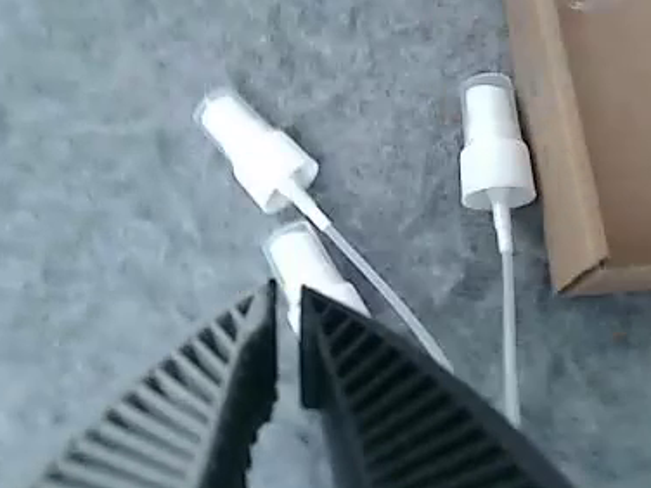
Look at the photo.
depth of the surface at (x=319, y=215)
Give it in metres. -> 0.28 m
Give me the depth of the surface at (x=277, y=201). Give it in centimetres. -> 29 cm
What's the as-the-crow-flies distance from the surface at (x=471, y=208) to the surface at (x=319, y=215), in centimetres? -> 6 cm
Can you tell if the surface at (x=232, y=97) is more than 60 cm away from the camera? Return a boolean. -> false
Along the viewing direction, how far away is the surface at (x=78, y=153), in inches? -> 12 in
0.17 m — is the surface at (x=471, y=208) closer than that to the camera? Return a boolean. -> false
